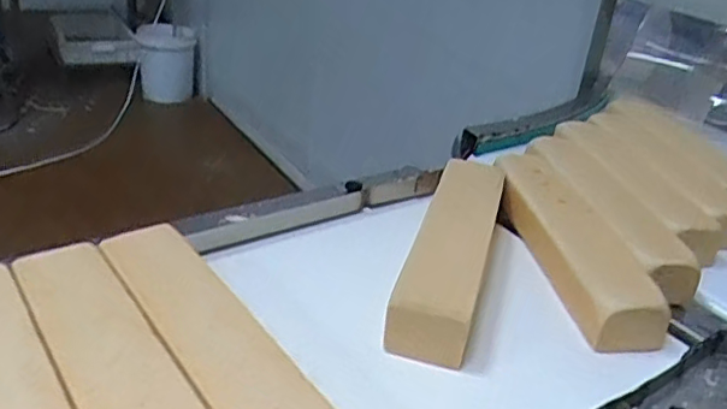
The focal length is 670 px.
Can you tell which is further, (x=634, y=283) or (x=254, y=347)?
(x=634, y=283)

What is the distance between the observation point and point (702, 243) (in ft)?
2.835

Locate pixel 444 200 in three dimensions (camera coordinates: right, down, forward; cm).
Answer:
(9.8, -0.5, 81.1)

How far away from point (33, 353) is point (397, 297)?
0.993 ft

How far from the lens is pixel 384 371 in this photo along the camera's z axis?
0.631 m

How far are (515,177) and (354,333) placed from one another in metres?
0.350

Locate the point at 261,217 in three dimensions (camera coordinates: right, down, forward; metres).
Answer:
(-0.125, 0.016, 0.826)

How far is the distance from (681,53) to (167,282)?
4.510 ft

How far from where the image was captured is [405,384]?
62.3 cm

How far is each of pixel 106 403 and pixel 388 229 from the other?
408mm

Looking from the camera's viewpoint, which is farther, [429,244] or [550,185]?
[550,185]

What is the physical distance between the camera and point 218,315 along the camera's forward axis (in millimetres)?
571

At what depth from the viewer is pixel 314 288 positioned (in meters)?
0.685

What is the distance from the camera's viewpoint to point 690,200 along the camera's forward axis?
2.951 feet

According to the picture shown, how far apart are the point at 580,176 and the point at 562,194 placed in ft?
0.223

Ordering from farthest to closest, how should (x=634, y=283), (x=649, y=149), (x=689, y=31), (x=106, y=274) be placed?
(x=689, y=31)
(x=649, y=149)
(x=634, y=283)
(x=106, y=274)

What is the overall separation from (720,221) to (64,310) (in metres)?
0.792

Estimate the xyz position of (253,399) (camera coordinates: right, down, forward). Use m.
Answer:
(-0.082, 0.145, 0.499)

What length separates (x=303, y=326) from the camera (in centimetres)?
64.8

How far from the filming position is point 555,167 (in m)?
0.933

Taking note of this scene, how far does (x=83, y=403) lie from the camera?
479 mm

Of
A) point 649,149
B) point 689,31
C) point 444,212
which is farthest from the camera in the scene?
point 689,31
